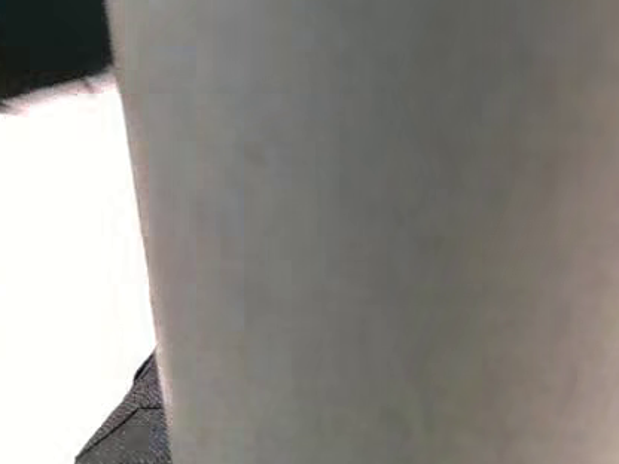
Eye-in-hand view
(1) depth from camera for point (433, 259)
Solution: 4.3 cm
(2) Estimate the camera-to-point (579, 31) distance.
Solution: 3.8 cm
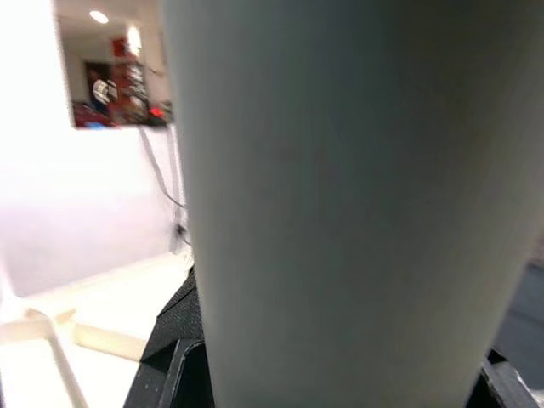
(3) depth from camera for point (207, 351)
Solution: 6.2 cm
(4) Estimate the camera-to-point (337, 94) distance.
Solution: 3.6 cm
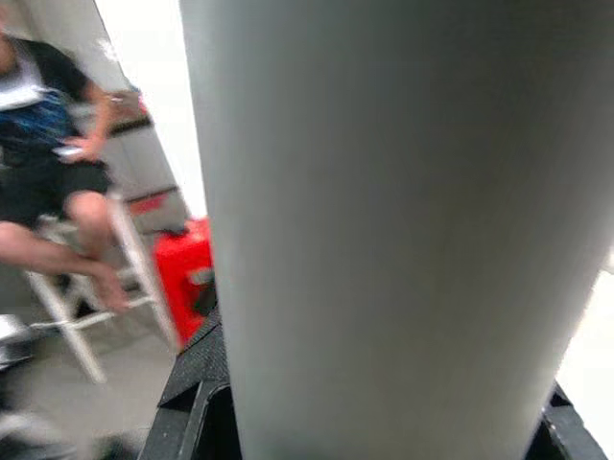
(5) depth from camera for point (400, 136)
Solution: 3.8 cm
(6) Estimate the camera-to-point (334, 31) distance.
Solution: 3.6 cm
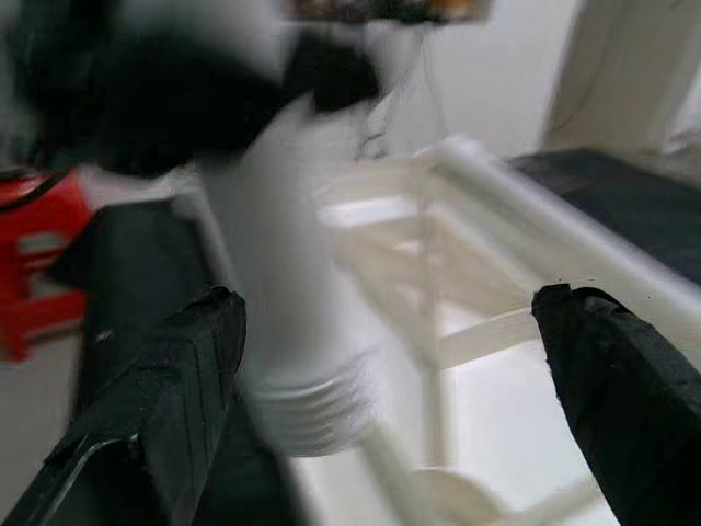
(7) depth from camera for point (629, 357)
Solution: 7.1 cm
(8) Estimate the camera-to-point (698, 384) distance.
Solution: 6.4 cm
